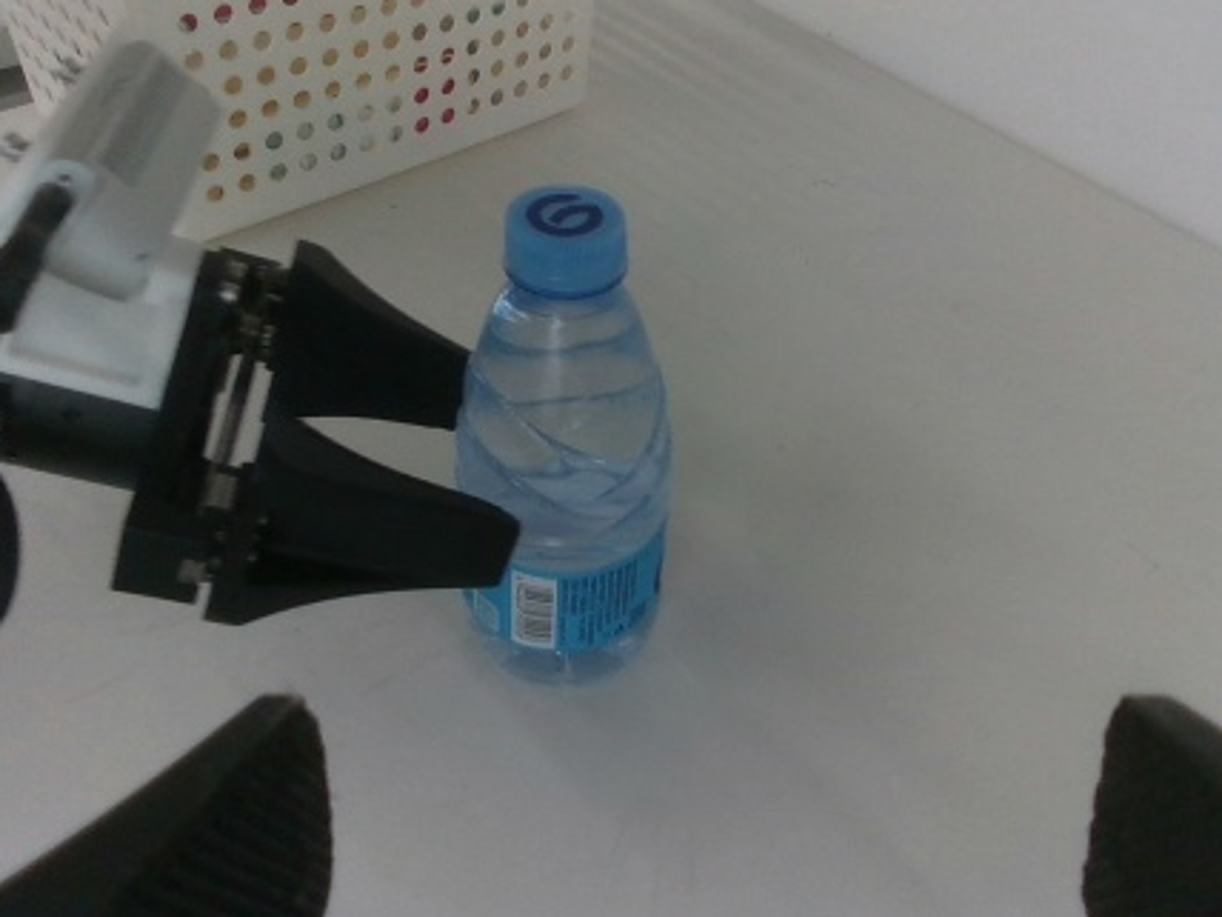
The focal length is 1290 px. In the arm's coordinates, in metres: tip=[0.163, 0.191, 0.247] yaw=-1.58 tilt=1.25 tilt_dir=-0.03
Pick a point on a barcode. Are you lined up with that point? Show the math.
Barcode: at (543, 609)
Spot straight below the gripper: below the image
Offset right in the image ≈ -0.027 m
Offset up in the image ≈ 0.194 m
Image right, in the arm's axes = (cos(yaw), sin(yaw)) = (cos(-1.58), sin(-1.58)) = (-0.009, -1.000)
Image up, in the arm's axes = (-sin(yaw), cos(yaw)) = (1.000, -0.009)
Move = offset right * image right + offset up * image up = -0.027 * (-0.009, -1.000) + 0.194 * (1.000, -0.009) = (0.194, 0.025) m
New position = tip + move = (0.163, 0.191) + (0.194, 0.025) = (0.357, 0.216) m
Distance to move = sqrt(0.194^2 + 0.025^2) = 0.196 m
Lined up (within 0.02 m)? 0.196 >= 0.02, so no
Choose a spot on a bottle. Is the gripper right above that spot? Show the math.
Bottle: at (569, 438)
Spot straight below the gripper: below the image
Offset right in the image ≈ -0.021 m
Offset up in the image ≈ 0.197 m
Image right, in the arm's axes = (cos(yaw), sin(yaw)) = (cos(-1.58), sin(-1.58)) = (-0.009, -1.000)
Image up, in the arm's axes = (-sin(yaw), cos(yaw)) = (1.000, -0.009)
Move = offset right * image right + offset up * image up = -0.021 * (-0.009, -1.000) + 0.197 * (1.000, -0.009) = (0.197, 0.019) m
New position = tip + move = (0.163, 0.191) + (0.197, 0.019) = (0.360, 0.210) m
Distance to move = sqrt(0.197^2 + 0.019^2) = 0.198 m
Lined up (within 0.02 m)? 0.198 >= 0.02, so no
